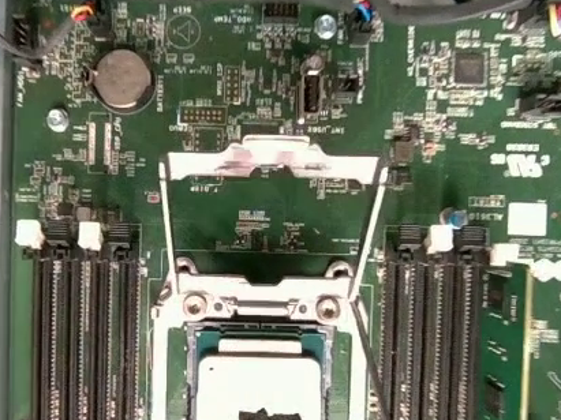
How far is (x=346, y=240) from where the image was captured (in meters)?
0.195

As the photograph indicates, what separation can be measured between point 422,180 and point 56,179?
0.431ft

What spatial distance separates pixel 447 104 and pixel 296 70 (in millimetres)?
55

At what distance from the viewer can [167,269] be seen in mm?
189

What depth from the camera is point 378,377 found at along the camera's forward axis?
0.637 feet

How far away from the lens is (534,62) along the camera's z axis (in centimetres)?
20.1

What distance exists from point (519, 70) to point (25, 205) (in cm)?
18.4

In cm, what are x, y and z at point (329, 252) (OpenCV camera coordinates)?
(1.7, 1.5, 19.5)

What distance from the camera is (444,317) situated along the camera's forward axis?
0.193 metres

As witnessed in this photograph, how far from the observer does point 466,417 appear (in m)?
0.195

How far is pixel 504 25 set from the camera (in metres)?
0.200

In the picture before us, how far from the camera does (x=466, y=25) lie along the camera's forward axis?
0.200 metres

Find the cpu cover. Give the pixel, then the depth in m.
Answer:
[266, 167], 0.187 m

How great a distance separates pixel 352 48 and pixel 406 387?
12.3cm

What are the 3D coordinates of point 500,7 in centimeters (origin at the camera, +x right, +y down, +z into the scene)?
(7.5, -7.0, 19.2)
